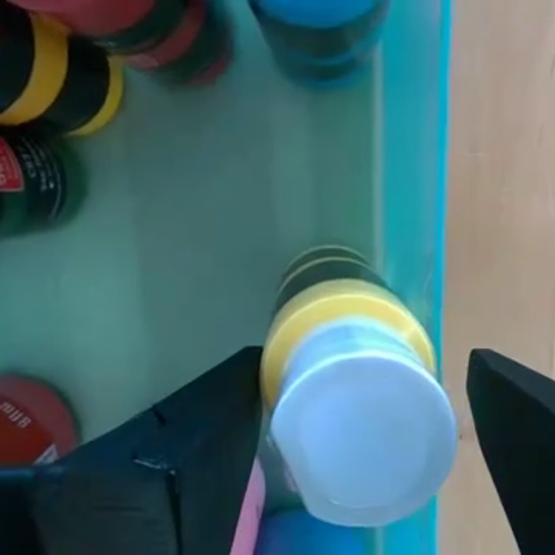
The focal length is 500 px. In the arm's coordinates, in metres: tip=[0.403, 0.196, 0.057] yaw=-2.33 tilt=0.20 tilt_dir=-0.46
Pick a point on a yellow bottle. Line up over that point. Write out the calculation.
Yellow bottle: pixel (352, 392)
Where the gripper would land: (365, 369)
Error right in the image ≈ -0.003 m
Error up in the image ≈ 0.009 m (measured in the arm's xy plane; from this camera angle, the point appears below the landing spot)
Image right, in the arm's axes = (cos(yaw), sin(yaw)) = (cos(-2.33), sin(-2.33)) = (-0.688, -0.725)
Image up, in the arm's axes = (-sin(yaw), cos(yaw)) = (0.725, -0.688)
Move = error right · image right + error up · image up = -0.003 · (-0.688, -0.725) + 0.009 · (0.725, -0.688) = (0.009, -0.004) m
New position = tip + move = (0.403, 0.196) + (0.009, -0.004) = (0.412, 0.192) m
Length of the move = √(0.009² + (-0.004)²) = 0.010 m
Already lined up (within 0.02 m)? 0.010 < 0.02, so yes
